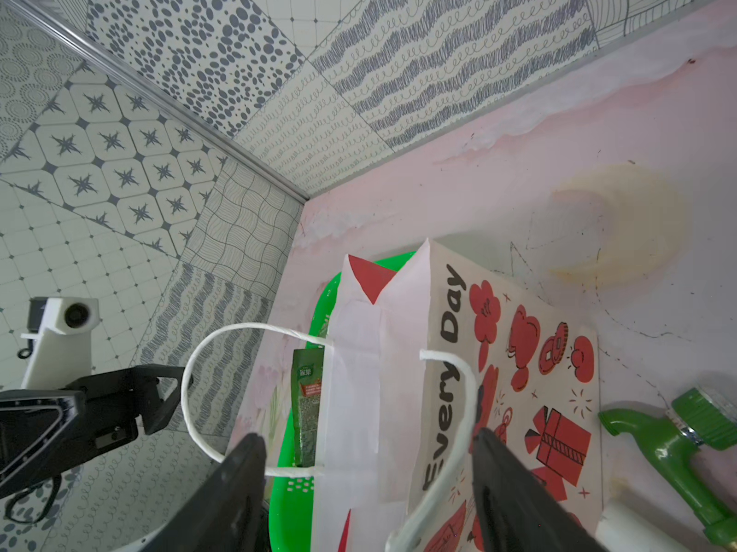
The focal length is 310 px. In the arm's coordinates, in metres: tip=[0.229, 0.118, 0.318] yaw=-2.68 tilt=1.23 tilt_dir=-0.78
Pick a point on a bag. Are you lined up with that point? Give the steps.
Bag: at (443, 305)
Spot straight below the gripper: (596, 493)
Gap right in the picture ≈ 0.002 m
Gap up in the picture ≈ 0.074 m
Picture right, in the arm's axes = (cos(yaw), sin(yaw)) = (cos(-2.68), sin(-2.68)) = (-0.895, -0.445)
Picture up, in the arm's axes = (-sin(yaw), cos(yaw)) = (0.445, -0.895)
Move = gap right · picture right + gap up · picture up = 0.002 · (-0.895, -0.445) + 0.074 · (0.445, -0.895) = (0.031, -0.067) m
New position = tip + move = (0.229, 0.118) + (0.031, -0.067) = (0.260, 0.051) m
Length of the move = √(0.031² + (-0.067)²) = 0.074 m
Lined up (within 0.02 m)? 0.074 ≥ 0.02, so no
